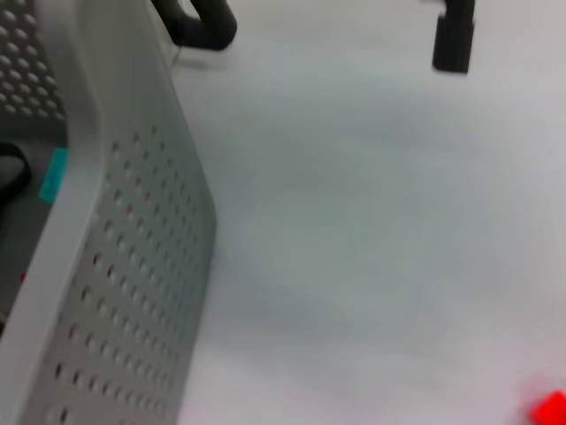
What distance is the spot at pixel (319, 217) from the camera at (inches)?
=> The camera is 11.3 in from the spot at pixel (319, 217).
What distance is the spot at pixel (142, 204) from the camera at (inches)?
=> The camera is 6.9 in from the spot at pixel (142, 204).
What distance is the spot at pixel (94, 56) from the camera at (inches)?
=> The camera is 4.9 in from the spot at pixel (94, 56).
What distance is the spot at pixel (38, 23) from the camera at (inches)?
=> The camera is 4.4 in from the spot at pixel (38, 23).
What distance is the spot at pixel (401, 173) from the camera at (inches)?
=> The camera is 11.6 in from the spot at pixel (401, 173).
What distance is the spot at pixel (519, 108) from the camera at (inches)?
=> The camera is 12.0 in from the spot at pixel (519, 108).
